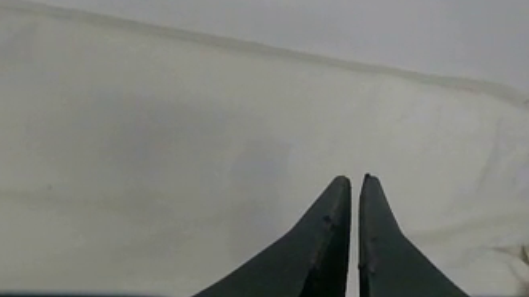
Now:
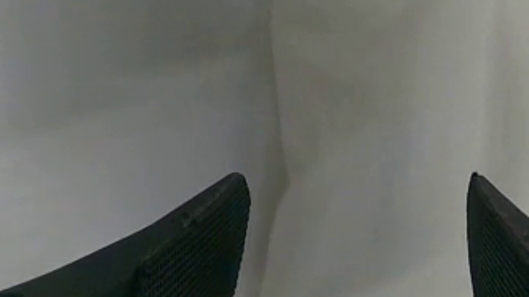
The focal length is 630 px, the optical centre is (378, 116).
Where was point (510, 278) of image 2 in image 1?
on the gripper
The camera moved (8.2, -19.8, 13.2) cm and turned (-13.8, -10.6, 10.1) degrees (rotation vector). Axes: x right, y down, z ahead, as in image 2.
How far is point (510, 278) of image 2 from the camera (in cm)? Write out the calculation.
Same point in image 1: it moves with the camera, so can't triangulate
Depth ≈ 9.8 cm
